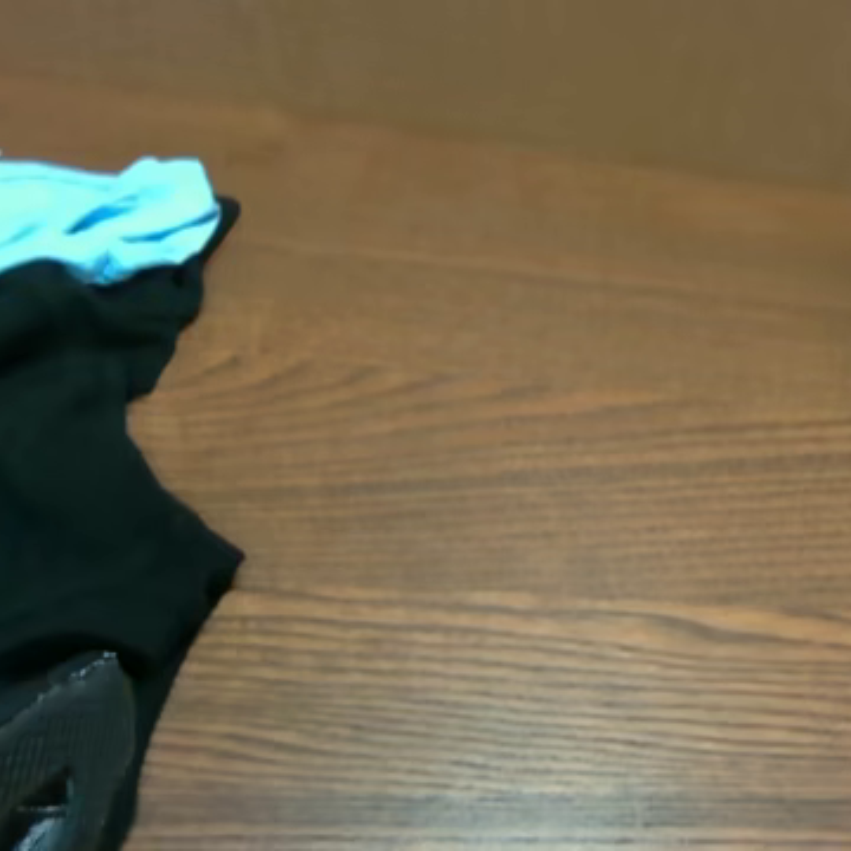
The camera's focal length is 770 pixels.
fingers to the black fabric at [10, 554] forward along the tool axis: 13.7 centimetres.
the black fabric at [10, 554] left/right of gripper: Left.
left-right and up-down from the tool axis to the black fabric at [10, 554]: Left by 16.3 centimetres, down by 7.7 centimetres.
